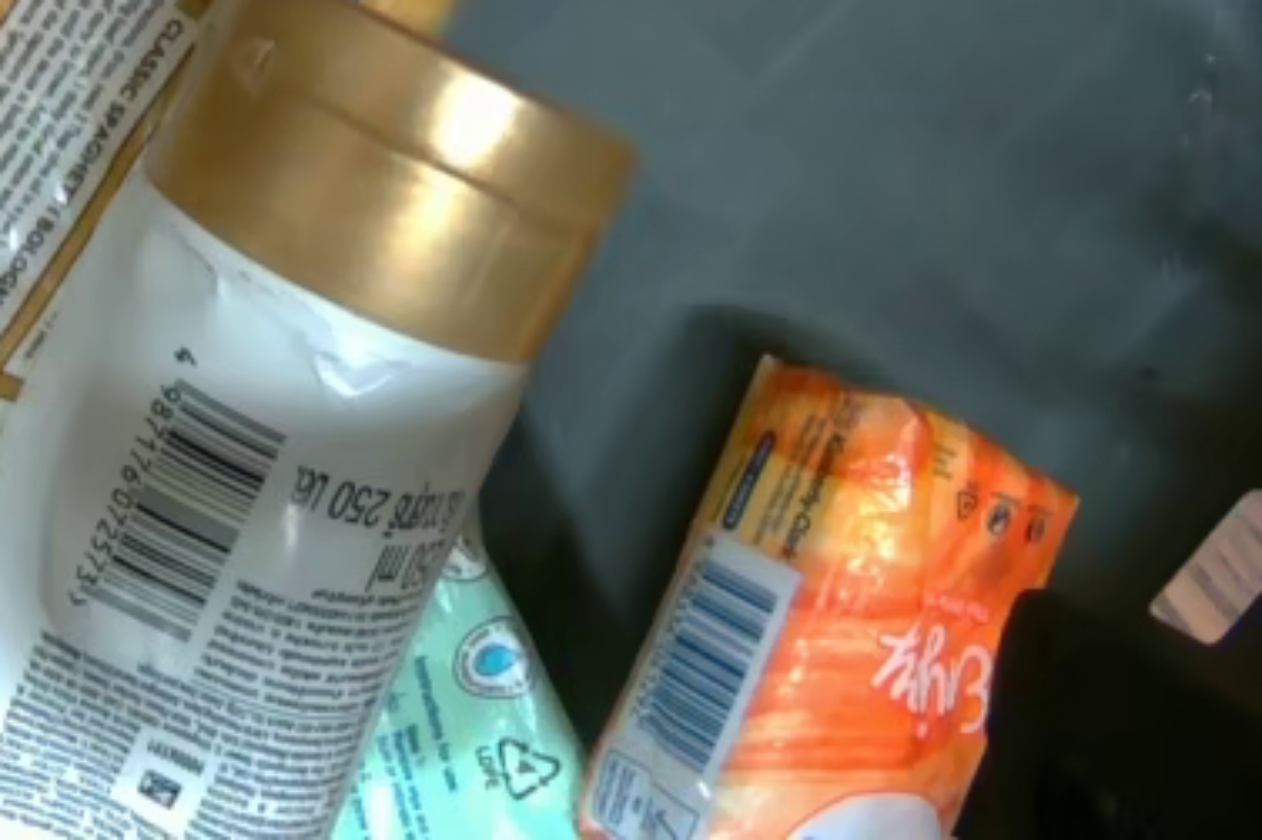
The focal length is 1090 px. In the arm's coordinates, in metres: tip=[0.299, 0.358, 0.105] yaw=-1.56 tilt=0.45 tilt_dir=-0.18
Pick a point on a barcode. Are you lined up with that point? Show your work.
Barcode: at (215, 453)
Where the gripper would land: (443, 577)
Gap right in the image ≈ -0.024 m
Gap up in the image ≈ 0.015 m
Image right, in the arm's axes = (cos(yaw), sin(yaw)) = (cos(-1.56), sin(-1.56)) = (0.011, -1.000)
Image up, in the arm's axes = (-sin(yaw), cos(yaw)) = (1.000, 0.011)
Move = gap right * image right + gap up * image up = -0.024 * (0.011, -1.000) + 0.015 * (1.000, 0.011) = (0.015, 0.024) m
Target = tip + move = (0.299, 0.358) + (0.015, 0.024) = (0.314, 0.382) m
Distance to move = sqrt(0.015^2 + 0.024^2) = 0.028 m
Lined up (within 0.02 m)? 0.028 >= 0.02, so no
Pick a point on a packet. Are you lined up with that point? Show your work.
Packet: at (788, 751)
Where the gripper would land: (443, 577)
Gap right in the image ≈ 0.047 m
Gap up in the image ≈ -0.030 m
Image right, in the arm's axes = (cos(yaw), sin(yaw)) = (cos(-1.56), sin(-1.56)) = (0.011, -1.000)
Image up, in the arm's axes = (-sin(yaw), cos(yaw)) = (1.000, 0.011)
Move = gap right * image right + gap up * image up = 0.047 * (0.011, -1.000) + (-0.030) * (1.000, 0.011) = (-0.029, -0.047) m
Target = tip + move = (0.299, 0.358) + (-0.029, -0.047) = (0.270, 0.311) m
Distance to move = sqrt((-0.029)^2 + (-0.047)^2) = 0.055 m
Lined up (within 0.02 m)? 0.055 >= 0.02, so no
